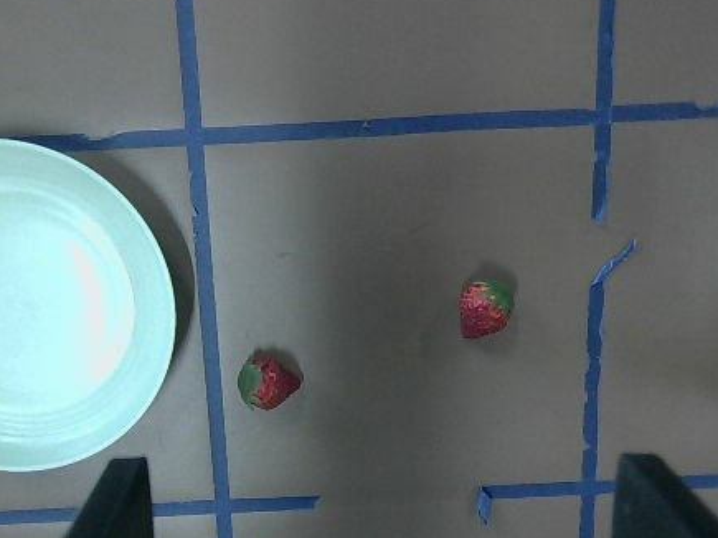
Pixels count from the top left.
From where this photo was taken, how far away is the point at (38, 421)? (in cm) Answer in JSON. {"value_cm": 46.5}
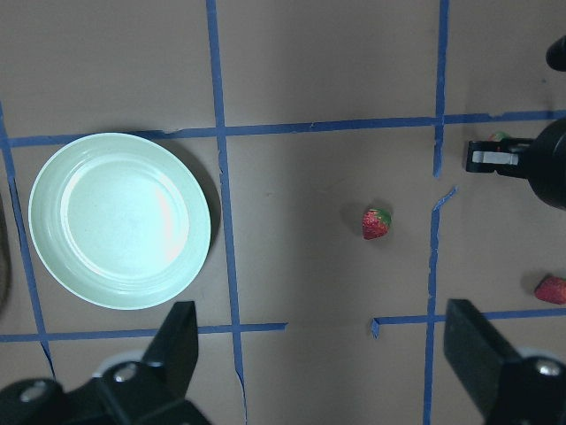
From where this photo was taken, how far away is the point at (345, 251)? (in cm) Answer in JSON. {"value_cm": 48.3}
